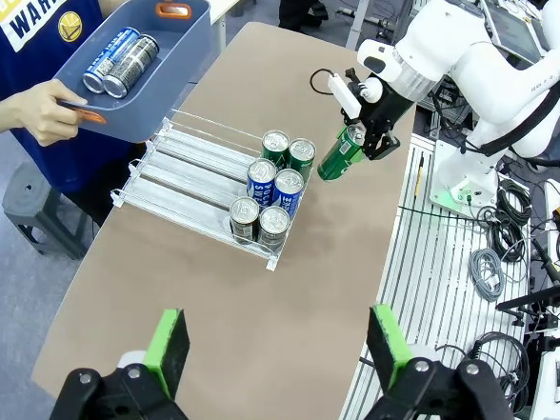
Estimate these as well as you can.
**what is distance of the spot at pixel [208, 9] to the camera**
Measured from the camera, the spot at pixel [208, 9] is 0.523 meters away.

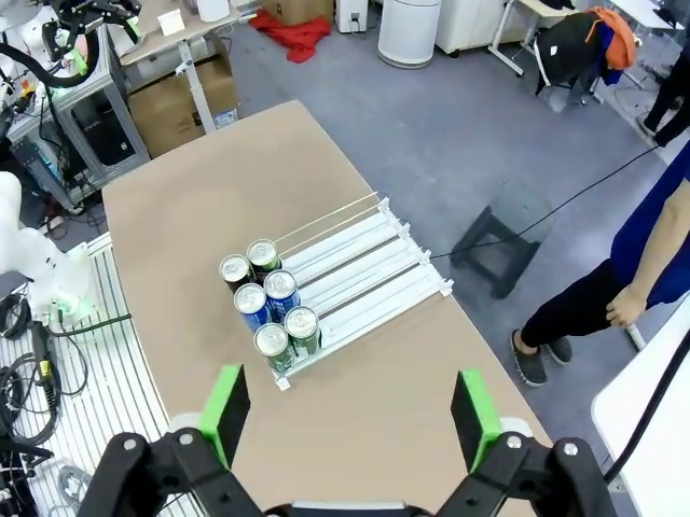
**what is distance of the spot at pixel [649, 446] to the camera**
Measured from the camera, the spot at pixel [649, 446] is 0.605 meters away.

